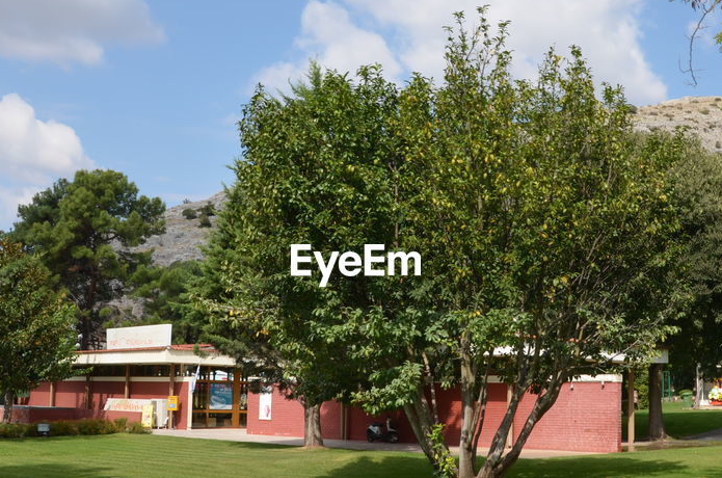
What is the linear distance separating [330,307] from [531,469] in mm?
8743

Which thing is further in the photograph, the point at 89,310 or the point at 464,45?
the point at 89,310

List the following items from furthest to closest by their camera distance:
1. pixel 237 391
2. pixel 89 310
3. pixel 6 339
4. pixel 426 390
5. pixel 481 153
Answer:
pixel 89 310
pixel 237 391
pixel 6 339
pixel 426 390
pixel 481 153

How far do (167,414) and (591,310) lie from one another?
3013cm

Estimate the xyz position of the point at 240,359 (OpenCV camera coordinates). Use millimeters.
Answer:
(-3745, 3776, 30358)

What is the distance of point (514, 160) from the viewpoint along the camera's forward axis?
1590 cm

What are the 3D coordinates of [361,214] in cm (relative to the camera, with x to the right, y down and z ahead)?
(1, -42, 1652)

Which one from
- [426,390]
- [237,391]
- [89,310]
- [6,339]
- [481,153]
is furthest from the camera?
[89,310]

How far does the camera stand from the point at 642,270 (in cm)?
1733

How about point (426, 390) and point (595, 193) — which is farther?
point (426, 390)

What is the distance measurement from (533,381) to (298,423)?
2140 cm

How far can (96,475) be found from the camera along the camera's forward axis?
21.1 meters

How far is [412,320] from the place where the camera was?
15858 mm

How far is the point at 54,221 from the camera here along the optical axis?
75.2 meters

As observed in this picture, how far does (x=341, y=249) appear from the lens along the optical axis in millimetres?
16652

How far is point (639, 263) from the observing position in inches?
691

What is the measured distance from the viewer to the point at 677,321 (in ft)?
96.9

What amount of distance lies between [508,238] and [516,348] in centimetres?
214

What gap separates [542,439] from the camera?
29.4m

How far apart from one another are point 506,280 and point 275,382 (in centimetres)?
1627

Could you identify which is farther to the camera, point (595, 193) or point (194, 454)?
point (194, 454)

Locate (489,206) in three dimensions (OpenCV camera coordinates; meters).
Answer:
(2.18, -0.55, 15.94)

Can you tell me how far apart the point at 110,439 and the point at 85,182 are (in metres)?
38.2
